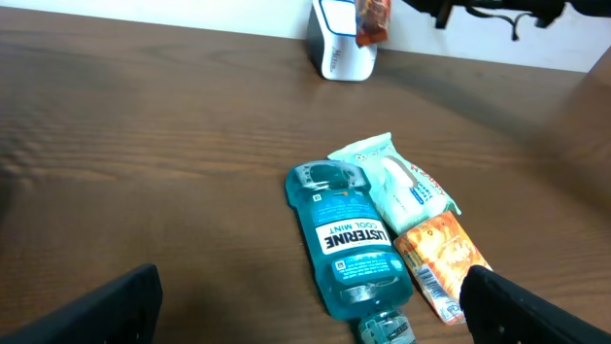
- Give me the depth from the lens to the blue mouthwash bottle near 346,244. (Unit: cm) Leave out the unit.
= 22.8
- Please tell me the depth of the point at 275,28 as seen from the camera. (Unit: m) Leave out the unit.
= 0.563
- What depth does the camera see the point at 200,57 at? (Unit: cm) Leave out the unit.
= 45.7
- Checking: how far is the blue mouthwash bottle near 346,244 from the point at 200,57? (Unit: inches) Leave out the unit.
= 14.4
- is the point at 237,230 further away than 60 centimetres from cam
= no
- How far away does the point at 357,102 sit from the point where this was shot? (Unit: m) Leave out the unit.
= 0.458
